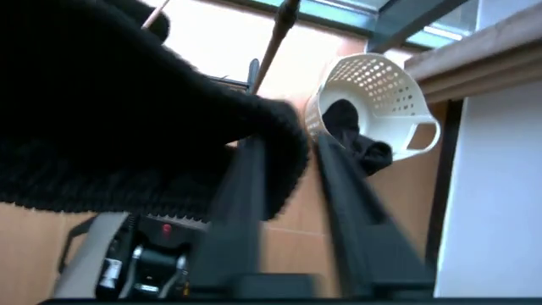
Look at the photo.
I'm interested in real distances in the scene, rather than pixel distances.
### Measure the spot at [125, 283] to the spot at [317, 195], straight line.
approx 83 centimetres

### How far from the camera would you say the spot at [251, 44] is?
The spot at [251, 44] sits about 120 centimetres away.

### camera to the spot at [450, 227] distance pls
124 centimetres or so.

### how far away is the spot at [125, 283] from the camera in this shot
The camera is 90 centimetres from the spot at [125, 283].

### Tell me which of the spot at [317, 207] and the spot at [372, 70] sits nearer to the lens.
the spot at [372, 70]

### Looking at this photo, what's the depth of the spot at [317, 195]?
127 centimetres from the camera.

### What is the distance between the camera and the spot at [414, 63]?
I'd say 120 centimetres.

